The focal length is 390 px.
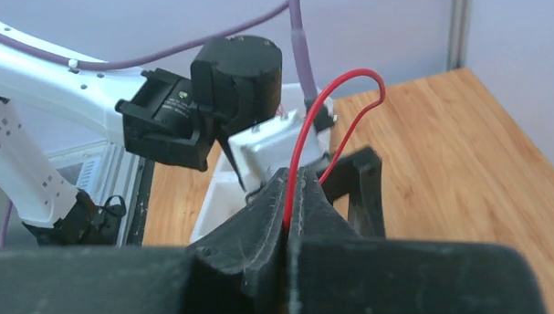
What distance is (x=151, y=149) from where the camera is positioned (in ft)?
1.18

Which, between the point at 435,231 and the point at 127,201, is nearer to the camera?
the point at 435,231

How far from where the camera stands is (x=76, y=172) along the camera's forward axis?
2.856 feet

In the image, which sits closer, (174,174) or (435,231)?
(435,231)

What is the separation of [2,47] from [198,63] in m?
0.20

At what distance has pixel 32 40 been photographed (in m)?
0.37

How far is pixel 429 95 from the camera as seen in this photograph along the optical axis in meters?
0.79

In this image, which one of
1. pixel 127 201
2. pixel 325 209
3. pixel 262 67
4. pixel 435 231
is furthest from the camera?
pixel 127 201

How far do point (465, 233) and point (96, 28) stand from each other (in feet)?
2.40

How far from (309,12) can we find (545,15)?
1.326ft

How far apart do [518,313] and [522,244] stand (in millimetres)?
620

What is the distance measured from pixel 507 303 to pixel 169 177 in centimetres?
80.8

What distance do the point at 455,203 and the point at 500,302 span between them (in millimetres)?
644

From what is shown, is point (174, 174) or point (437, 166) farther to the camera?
point (174, 174)

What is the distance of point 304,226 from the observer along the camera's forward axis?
8.8 cm

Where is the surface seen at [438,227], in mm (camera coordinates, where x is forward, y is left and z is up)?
(591, -249, -108)

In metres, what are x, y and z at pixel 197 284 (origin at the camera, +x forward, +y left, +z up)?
(0.041, 0.008, -0.013)

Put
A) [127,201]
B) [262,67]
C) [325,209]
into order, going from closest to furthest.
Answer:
[325,209] < [262,67] < [127,201]

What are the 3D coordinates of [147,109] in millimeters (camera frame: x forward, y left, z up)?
(348, 112, 42)

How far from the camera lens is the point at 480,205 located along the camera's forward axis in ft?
1.96

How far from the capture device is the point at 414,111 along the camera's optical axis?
770 mm

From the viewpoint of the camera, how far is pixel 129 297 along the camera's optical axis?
33mm

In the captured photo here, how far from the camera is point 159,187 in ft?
2.60
